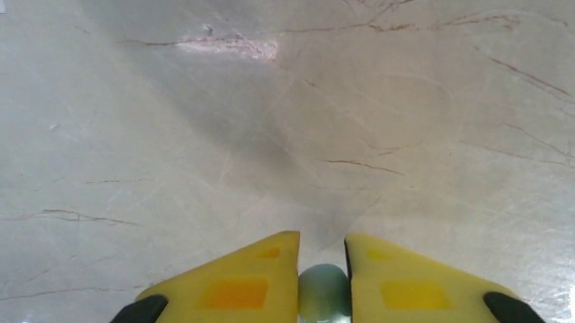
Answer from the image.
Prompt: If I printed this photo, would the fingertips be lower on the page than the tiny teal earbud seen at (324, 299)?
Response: no

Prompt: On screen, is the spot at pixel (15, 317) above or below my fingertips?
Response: below

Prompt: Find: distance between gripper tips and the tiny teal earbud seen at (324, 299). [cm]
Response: 1.3 cm

